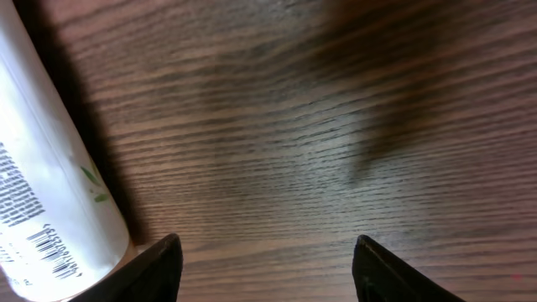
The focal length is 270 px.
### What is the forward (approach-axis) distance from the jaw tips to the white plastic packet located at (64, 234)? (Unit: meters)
0.009 m.

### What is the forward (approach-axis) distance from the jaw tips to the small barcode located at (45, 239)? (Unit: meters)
0.006 m.

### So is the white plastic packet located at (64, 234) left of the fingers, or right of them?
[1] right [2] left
[2]

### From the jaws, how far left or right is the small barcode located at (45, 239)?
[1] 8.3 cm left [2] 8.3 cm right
[1]

